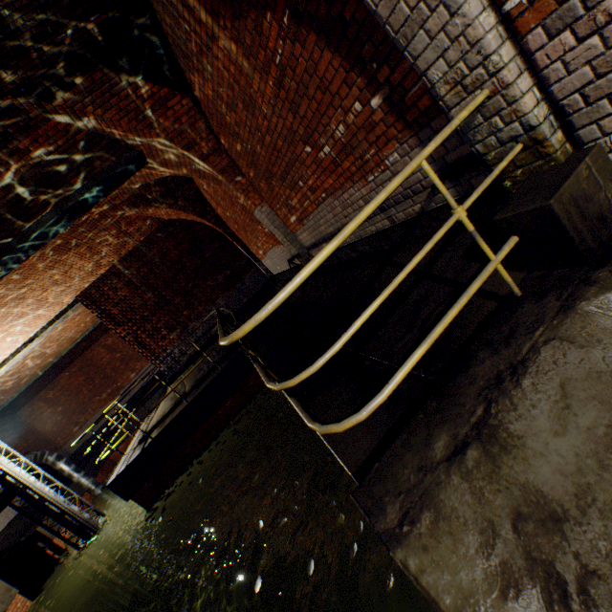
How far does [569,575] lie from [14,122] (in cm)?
617

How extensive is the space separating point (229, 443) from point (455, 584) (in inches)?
336

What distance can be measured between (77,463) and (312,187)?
20.4m

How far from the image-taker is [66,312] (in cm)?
948

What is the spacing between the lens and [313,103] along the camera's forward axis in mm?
3121

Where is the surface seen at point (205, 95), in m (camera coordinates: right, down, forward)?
(-1.54, -3.21, 4.66)

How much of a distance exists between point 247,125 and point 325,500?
9.37 metres

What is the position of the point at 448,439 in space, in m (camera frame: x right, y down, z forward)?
(0.68, 0.64, 1.46)

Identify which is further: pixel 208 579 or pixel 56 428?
pixel 56 428

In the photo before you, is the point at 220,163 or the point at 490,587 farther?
the point at 220,163

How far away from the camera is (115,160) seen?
213 inches

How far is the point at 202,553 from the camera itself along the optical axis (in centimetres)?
1174

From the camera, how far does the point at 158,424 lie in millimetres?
8867

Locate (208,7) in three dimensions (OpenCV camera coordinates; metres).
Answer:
(-1.01, -3.10, 3.17)

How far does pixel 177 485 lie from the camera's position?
7.79m

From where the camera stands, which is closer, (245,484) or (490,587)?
(490,587)

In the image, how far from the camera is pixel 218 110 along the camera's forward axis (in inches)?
186

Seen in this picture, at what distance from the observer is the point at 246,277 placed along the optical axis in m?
10.9

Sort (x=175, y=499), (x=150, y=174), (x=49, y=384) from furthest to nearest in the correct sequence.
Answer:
1. (x=49, y=384)
2. (x=175, y=499)
3. (x=150, y=174)

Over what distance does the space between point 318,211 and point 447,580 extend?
4463mm

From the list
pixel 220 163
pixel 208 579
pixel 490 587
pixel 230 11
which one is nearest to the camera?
pixel 490 587

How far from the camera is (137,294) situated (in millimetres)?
9953

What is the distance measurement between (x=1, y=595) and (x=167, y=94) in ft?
44.4
